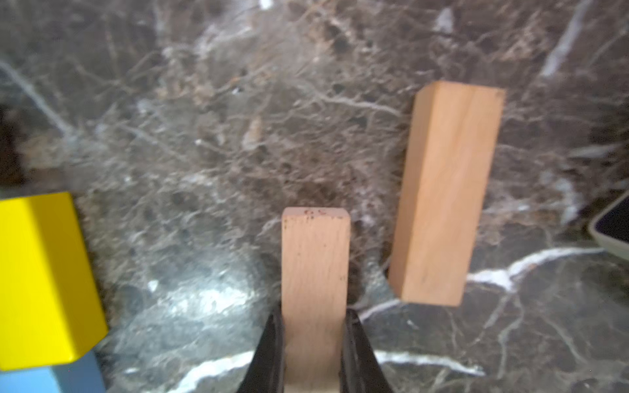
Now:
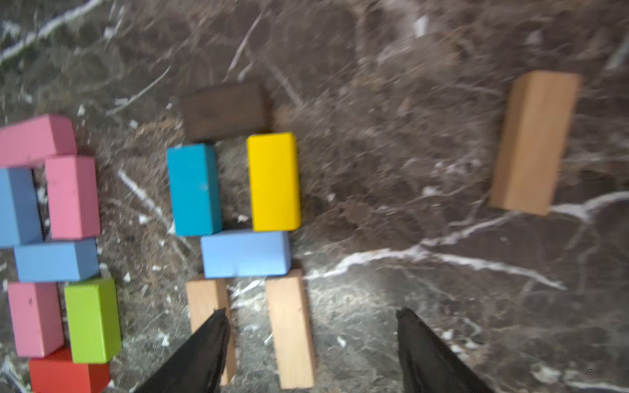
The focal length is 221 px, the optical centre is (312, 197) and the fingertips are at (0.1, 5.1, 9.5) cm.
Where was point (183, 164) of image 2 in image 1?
out of view
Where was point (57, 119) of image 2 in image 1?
out of view
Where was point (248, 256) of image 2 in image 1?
out of view
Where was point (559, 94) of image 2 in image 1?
[477, 120]
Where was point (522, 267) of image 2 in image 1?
[432, 354]
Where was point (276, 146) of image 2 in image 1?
[14, 225]
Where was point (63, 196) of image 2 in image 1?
out of view
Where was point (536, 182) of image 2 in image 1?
[445, 262]
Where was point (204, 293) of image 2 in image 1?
out of view
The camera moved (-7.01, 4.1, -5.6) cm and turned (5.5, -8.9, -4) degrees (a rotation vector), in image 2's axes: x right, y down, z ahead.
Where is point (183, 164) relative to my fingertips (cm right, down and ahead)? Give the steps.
In image 1: out of view, so can't triangulate
Depth by eye ≈ 15.7 cm
Right of the camera ≈ -9.1 cm
Down from the camera ≈ -2.2 cm
Offset = (right, down, depth) - fingertips = (-9.1, -2.2, 15.7) - (0.1, 5.1, 9.5) = (-9.2, -7.3, 6.2) cm
Would closing now pinch that exact spot? no
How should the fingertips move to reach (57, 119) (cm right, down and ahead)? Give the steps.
In image 1: out of view, so can't triangulate
Depth by eye ≈ 17.5 cm
Right of the camera ≈ -20.2 cm
Down from the camera ≈ -5.8 cm
Offset = (right, down, depth) - fingertips = (-20.2, -5.8, 17.5) - (0.1, 5.1, 9.5) = (-20.3, -10.9, 8.0) cm
Would closing now pinch that exact spot? no
